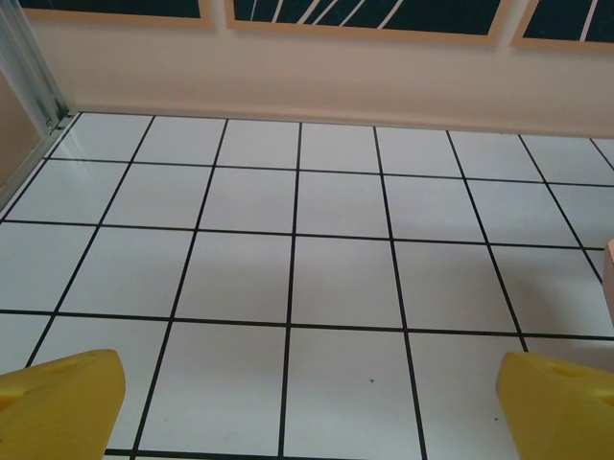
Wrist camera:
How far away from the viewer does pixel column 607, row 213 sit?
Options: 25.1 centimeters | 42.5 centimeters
42.5 centimeters
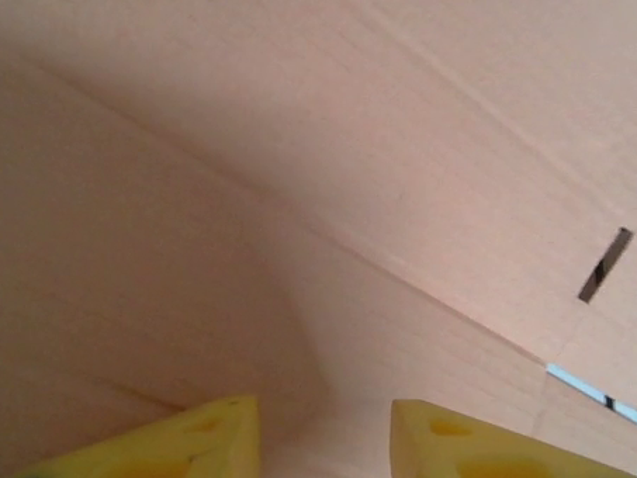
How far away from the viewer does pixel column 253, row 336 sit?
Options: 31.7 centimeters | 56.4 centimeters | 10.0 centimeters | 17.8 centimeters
10.0 centimeters
